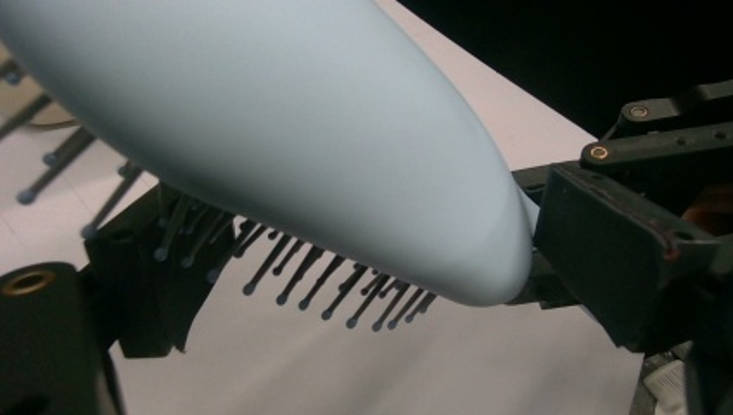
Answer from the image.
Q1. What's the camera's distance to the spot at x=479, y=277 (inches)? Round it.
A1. About 3 in

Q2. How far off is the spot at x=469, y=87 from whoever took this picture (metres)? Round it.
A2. About 0.41 m

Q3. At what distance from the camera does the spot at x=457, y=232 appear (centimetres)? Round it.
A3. About 7 cm

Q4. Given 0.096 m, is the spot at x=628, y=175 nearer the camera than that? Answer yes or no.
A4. No

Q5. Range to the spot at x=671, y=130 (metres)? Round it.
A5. About 0.13 m

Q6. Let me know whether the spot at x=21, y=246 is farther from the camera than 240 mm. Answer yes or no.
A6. No

